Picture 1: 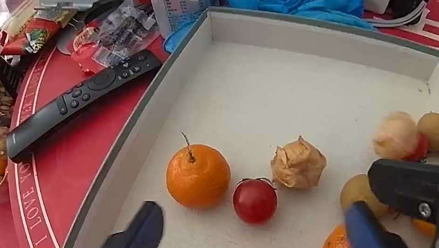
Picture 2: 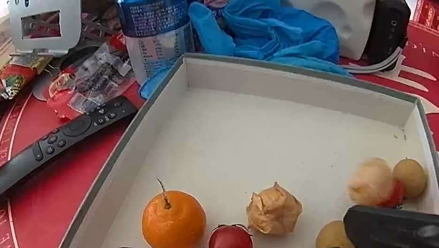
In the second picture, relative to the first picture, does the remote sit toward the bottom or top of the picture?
bottom

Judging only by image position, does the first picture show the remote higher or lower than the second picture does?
higher

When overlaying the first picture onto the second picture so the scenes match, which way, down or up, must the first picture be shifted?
down

